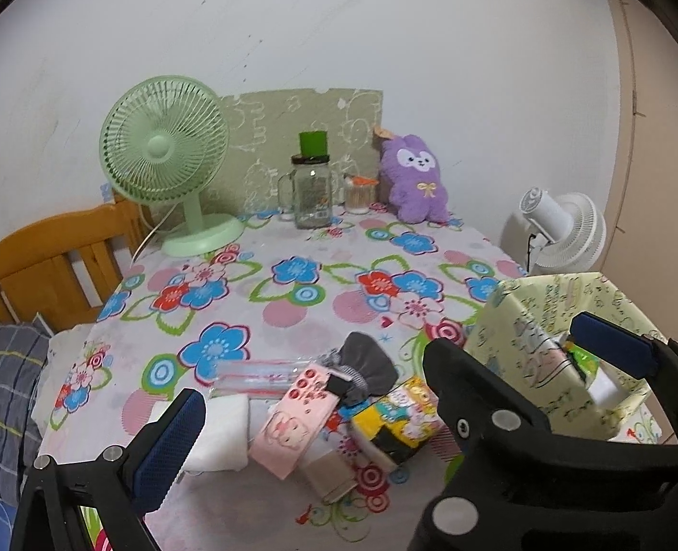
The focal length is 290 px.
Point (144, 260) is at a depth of 0.479 m.
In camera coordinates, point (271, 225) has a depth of 0.586 m.
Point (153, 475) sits 0.059 m from the camera.
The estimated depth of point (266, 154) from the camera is 0.600 m.
